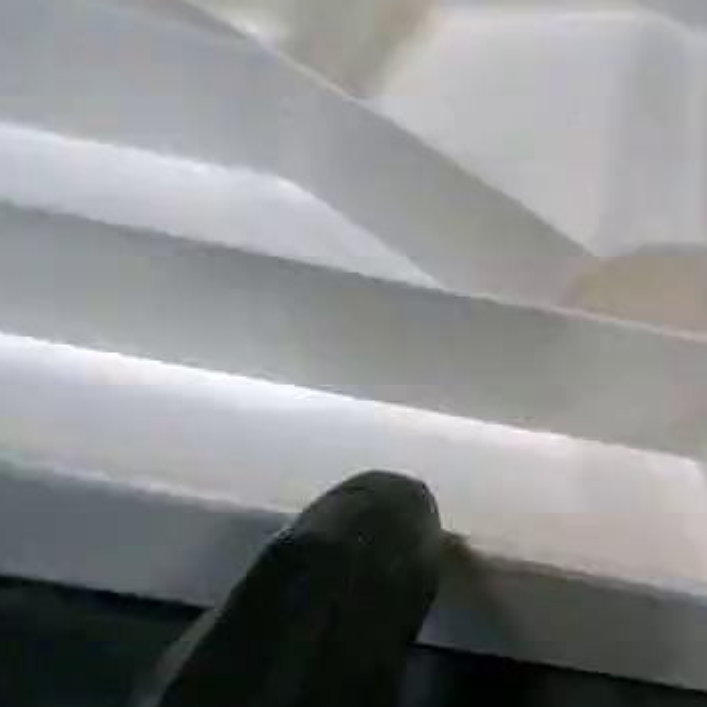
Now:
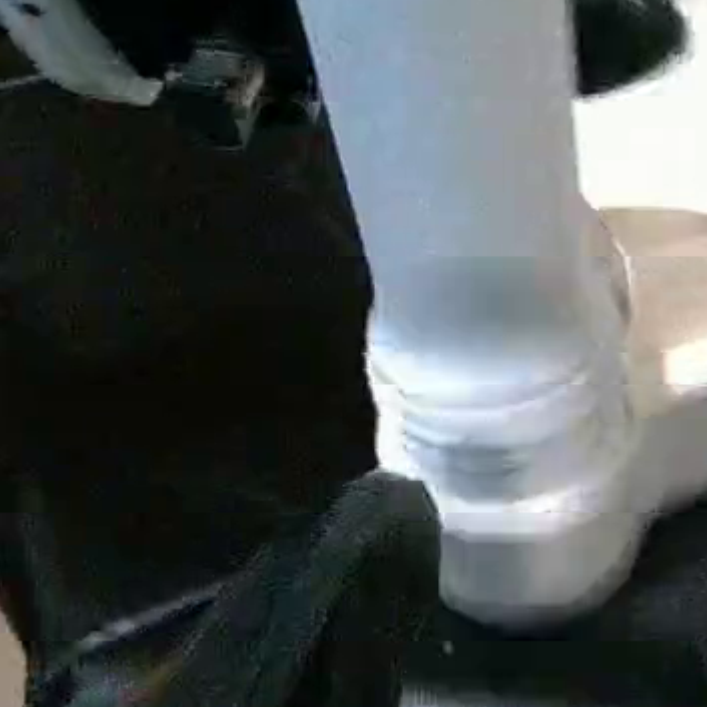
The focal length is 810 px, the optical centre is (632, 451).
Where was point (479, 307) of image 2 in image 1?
out of view
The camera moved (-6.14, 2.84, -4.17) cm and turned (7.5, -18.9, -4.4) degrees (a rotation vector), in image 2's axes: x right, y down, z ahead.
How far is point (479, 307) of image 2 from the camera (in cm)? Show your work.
Same point in image 1: out of view, so can't triangulate
Depth by eye ≈ 12.5 cm
